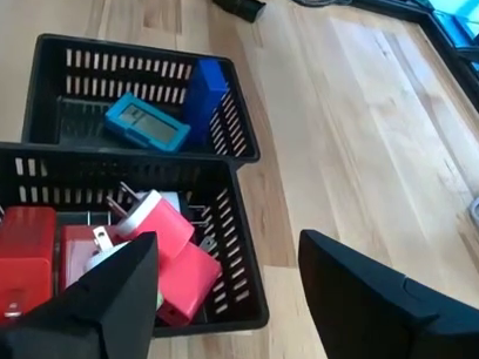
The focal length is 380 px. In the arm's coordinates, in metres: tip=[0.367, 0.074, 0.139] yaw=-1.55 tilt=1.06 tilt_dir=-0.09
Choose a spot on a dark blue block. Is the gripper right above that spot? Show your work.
Dark blue block: pixel (207, 95)
Spot straight below the gripper: (181, 340)
Offset right in the image ≈ 0.011 m
Offset up in the image ≈ 0.172 m
Image right, in the arm's axes = (cos(yaw), sin(yaw)) = (cos(-1.55), sin(-1.55)) = (0.021, -1.000)
Image up, in the arm's axes = (-sin(yaw), cos(yaw)) = (1.000, 0.021)
Move = offset right * image right + offset up * image up = 0.011 * (0.021, -1.000) + 0.172 * (1.000, 0.021) = (0.172, -0.007) m
New position = tip + move = (0.367, 0.074) + (0.172, -0.007) = (0.539, 0.067) m
Distance to move = sqrt(0.172^2 + (-0.007)^2) = 0.172 m
Lined up (within 0.02 m)? 0.172 >= 0.02, so no
